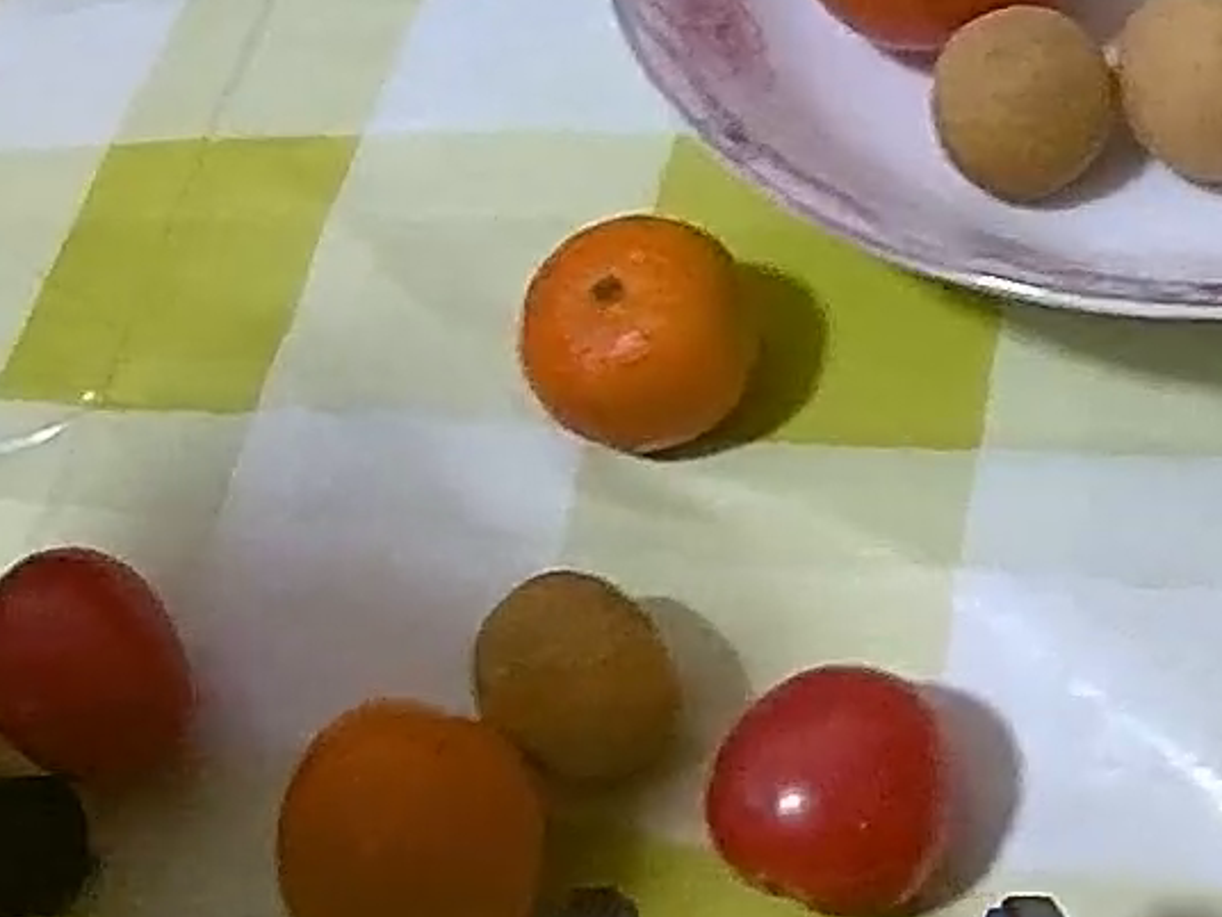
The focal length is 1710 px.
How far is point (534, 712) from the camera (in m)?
0.20
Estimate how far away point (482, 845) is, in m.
0.19
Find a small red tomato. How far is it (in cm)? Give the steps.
Pixel: (833, 785)
Edge pixels: (791, 900), (880, 673)
Apparent size = √((880 - 791)² + (900 - 673)²) = 244 px
Actual size ≈ 2.8 cm
Depth = focal length × actual size / apparent size = 1710 × 2.8 / 244 = 19.6 cm
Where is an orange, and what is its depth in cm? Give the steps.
Pixel: (644, 343)
Edge pixels: (638, 215), (638, 452)
Apparent size = 452 - 215 = 237 px
Actual size ≈ 3.2 cm
Depth = focal length × actual size / apparent size = 1710 × 3.2 / 237 = 23.1 cm
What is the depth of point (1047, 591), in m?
0.22
